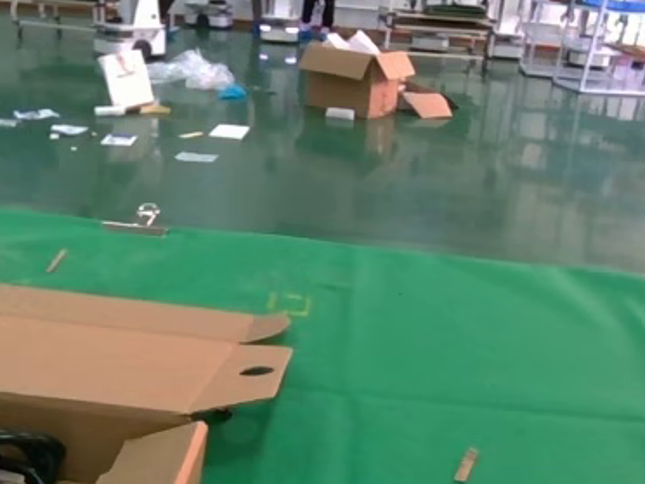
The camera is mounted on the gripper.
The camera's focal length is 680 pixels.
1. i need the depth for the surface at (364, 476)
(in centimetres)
43.0 centimetres
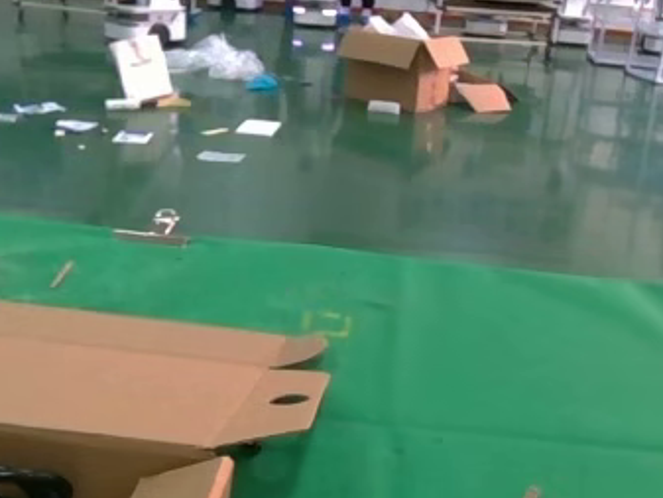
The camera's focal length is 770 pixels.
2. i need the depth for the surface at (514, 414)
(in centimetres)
52.2 centimetres
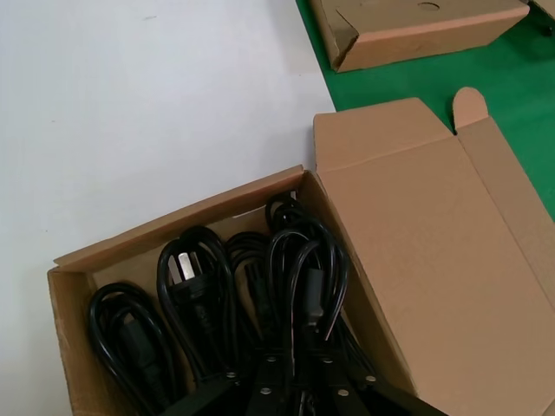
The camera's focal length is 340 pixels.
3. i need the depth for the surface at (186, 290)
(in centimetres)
22.6 centimetres
